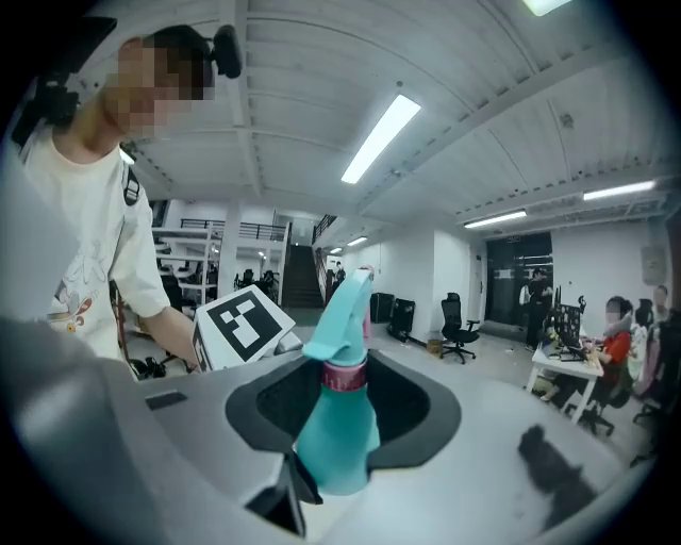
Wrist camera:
(1) quick check: the spot at x=250, y=211 or the spot at x=429, y=152 closer to cam?
Solution: spot at x=429, y=152
(2) How far off is the spot at x=430, y=287 from the spot at x=429, y=152? (in m) Leave out the unit.
Solution: 2.65
(3) How far off is the spot at x=242, y=207 from whoever took this picture? (in m) Leave out the unit.
Solution: 2.97
(4) Checking: how far is the spot at x=245, y=324 from my camera right now? (in m) Leave out the unit.
Solution: 0.12
(5) Say the depth of the spot at x=430, y=287. (in m) Leave out the unit.
Solution: 3.33
(6) Distance of the spot at x=450, y=352 from camera < 4 metres? Yes or no?
Solution: Yes
(7) How much distance separates the camera from the spot at x=218, y=194? (in m) Leave out the unit.
Solution: 2.88
(8) What distance separates the spot at x=450, y=352 from the spot at x=242, y=207? (in m) Leave out the unit.
Solution: 5.25
